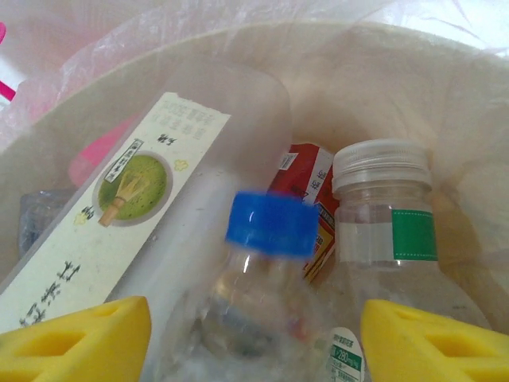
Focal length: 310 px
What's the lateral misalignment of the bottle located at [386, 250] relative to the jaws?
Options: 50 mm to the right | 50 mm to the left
50 mm to the right
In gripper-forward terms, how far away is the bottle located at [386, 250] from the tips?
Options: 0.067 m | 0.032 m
0.032 m
